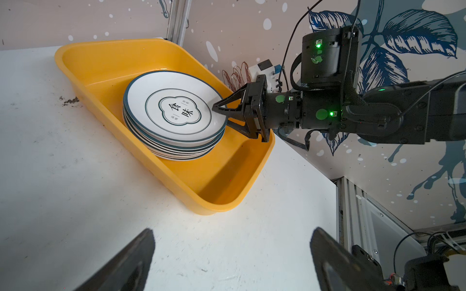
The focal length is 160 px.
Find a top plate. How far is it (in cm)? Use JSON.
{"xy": [176, 83], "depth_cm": 35.0}
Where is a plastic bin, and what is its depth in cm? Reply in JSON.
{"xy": [222, 176], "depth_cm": 32.7}
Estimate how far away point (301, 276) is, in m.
0.28
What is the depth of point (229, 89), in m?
0.39
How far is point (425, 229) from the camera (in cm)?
50.2
